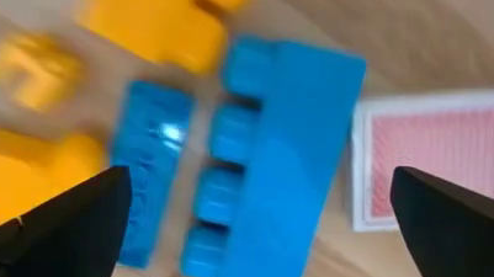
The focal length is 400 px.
my fingertips and the blue brick @ (272, 169), less than 30 millimetres apart? Answer: no
